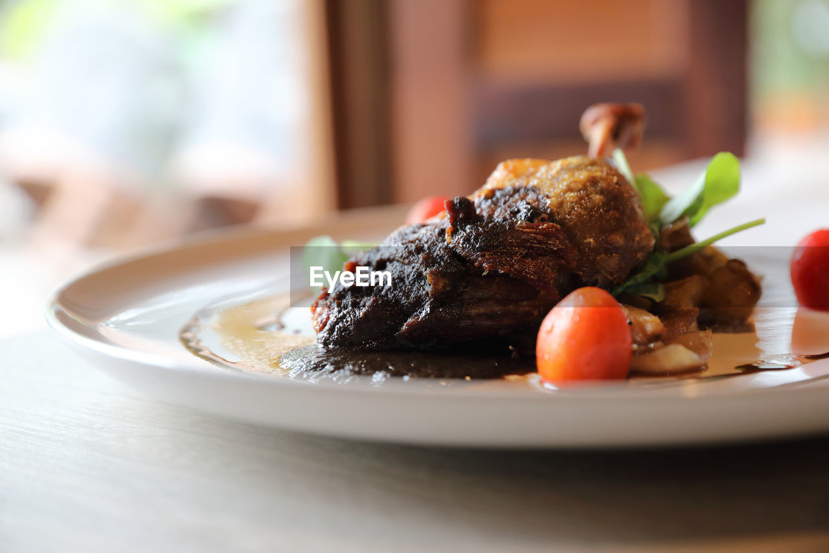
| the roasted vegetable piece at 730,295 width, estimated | 2 centimeters |
